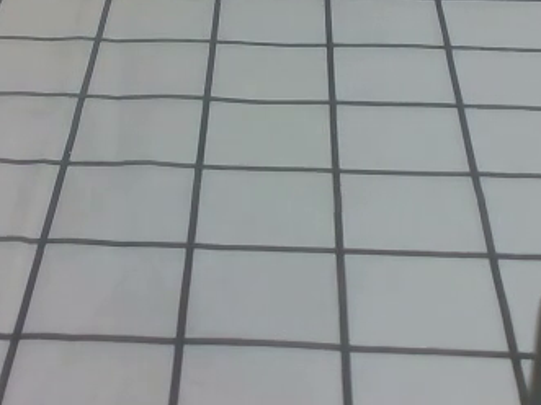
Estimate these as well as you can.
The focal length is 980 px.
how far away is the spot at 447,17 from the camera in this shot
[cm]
41.5 cm
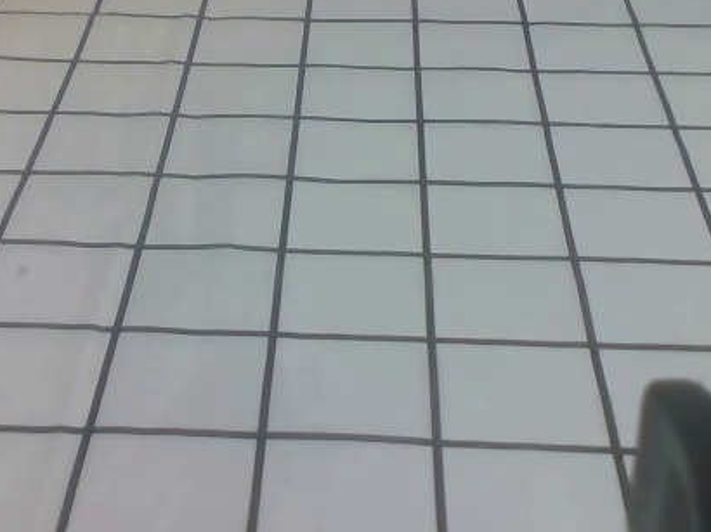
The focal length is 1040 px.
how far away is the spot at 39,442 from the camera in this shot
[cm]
28.2 cm
